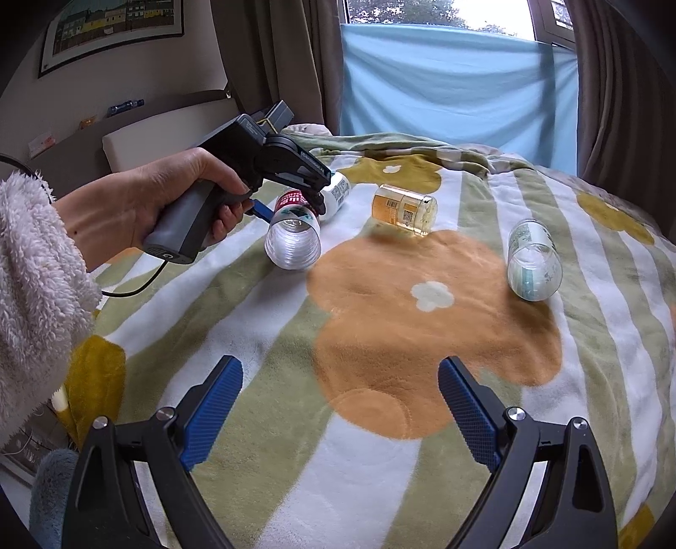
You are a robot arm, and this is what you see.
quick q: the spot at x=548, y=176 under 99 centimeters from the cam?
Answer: yes
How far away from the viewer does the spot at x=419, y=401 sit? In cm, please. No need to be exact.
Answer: 17 centimeters
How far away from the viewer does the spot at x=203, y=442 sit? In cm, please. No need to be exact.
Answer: 7 centimeters
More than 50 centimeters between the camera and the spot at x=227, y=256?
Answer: no
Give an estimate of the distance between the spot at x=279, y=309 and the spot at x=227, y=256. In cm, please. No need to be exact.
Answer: 16 centimeters
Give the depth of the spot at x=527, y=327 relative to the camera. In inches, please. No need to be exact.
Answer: 8 inches
